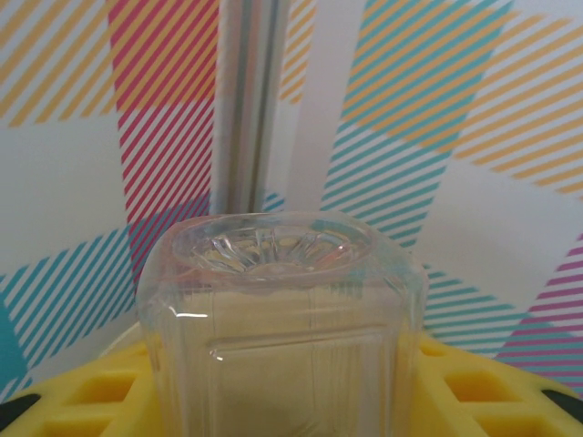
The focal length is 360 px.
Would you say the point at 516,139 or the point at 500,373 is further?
the point at 516,139

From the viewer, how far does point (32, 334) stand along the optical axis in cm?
24.4

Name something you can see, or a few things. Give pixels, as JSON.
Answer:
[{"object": "clear bottle", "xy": [278, 299]}]

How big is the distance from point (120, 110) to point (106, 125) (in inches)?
0.53

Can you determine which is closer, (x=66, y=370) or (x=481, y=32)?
(x=481, y=32)

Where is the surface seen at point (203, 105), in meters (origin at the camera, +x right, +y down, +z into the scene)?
(-0.066, -0.091, 0.285)

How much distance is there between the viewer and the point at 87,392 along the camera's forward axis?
0.069m

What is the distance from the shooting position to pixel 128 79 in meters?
0.224

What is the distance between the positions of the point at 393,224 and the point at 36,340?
276 millimetres

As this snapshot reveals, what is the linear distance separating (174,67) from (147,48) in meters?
0.025

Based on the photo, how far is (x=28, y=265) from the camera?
0.727 feet

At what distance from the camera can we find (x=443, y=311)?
288mm

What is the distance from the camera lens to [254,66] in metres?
0.281

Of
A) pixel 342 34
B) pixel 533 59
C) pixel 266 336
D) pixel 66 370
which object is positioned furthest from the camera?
pixel 66 370

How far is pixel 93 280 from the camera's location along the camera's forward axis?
0.268 metres

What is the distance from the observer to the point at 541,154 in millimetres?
213

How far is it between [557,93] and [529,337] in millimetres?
168

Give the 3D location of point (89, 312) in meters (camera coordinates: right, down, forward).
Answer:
(-0.153, 0.073, 0.277)
